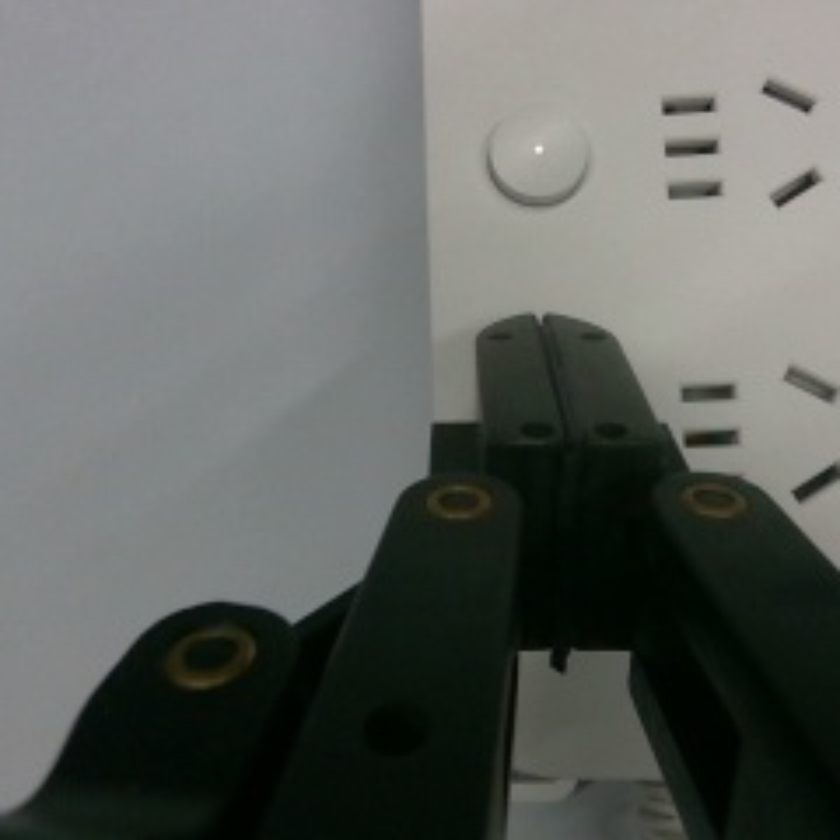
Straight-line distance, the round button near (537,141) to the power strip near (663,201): two centimetres.
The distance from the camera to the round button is eleven centimetres.
